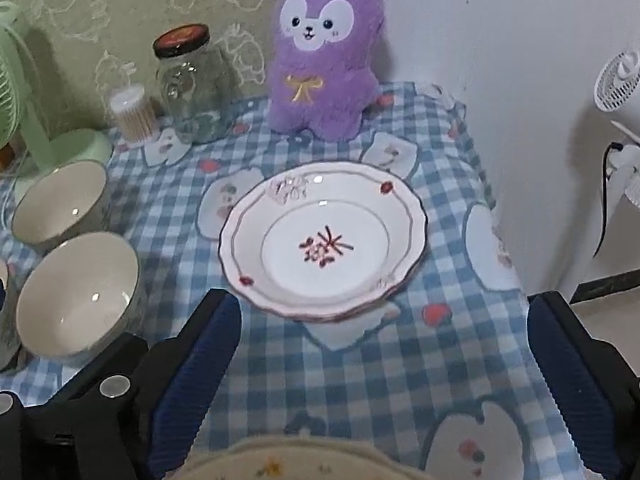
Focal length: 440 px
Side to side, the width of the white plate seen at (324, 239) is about 17.5 centimeters.
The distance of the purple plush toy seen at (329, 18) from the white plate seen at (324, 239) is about 24.1 centimeters.
